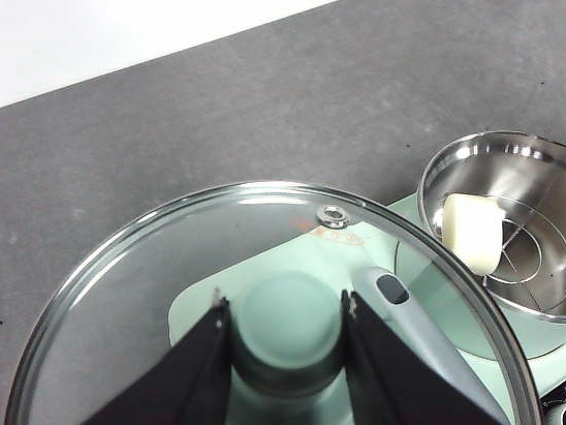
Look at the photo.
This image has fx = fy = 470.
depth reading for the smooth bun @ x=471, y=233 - 34.2 cm.
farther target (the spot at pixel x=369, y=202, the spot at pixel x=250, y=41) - The spot at pixel x=250, y=41.
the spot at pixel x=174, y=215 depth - 18.3 cm.
